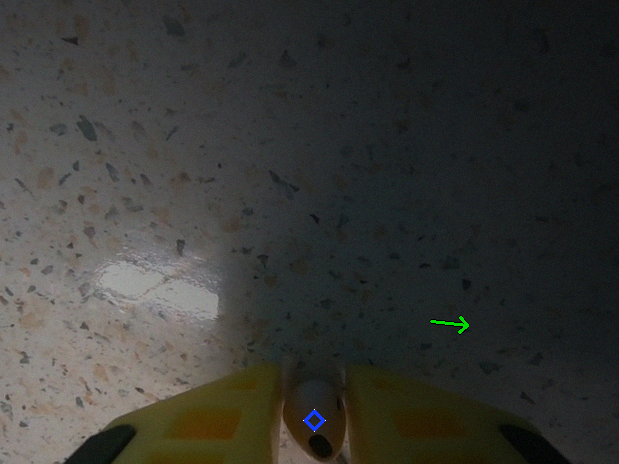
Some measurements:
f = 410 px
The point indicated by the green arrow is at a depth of 8.6 centimeters.
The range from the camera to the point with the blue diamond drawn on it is 8.5 centimeters.
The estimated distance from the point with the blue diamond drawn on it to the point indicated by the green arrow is 3.8 centimeters.
